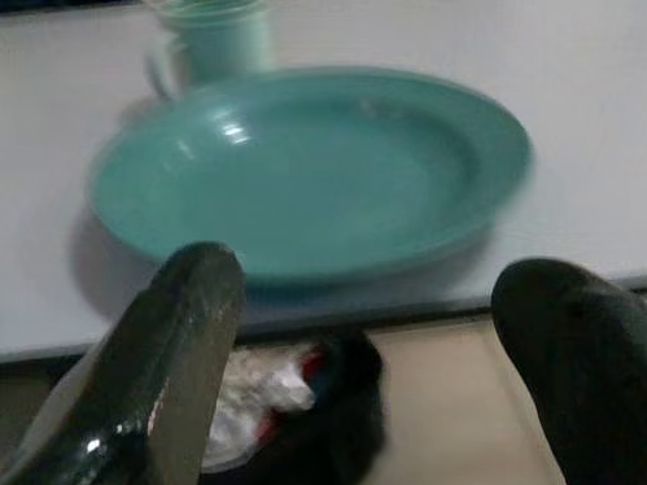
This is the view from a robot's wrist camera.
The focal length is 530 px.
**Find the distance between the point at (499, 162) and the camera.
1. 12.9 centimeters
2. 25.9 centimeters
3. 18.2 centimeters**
2.

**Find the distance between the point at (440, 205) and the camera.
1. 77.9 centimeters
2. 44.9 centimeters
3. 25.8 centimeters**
3.

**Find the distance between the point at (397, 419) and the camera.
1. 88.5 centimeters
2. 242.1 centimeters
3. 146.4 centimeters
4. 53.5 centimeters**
1.

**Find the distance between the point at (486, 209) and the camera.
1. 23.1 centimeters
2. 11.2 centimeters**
1.

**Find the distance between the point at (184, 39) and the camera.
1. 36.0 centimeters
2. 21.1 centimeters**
1.

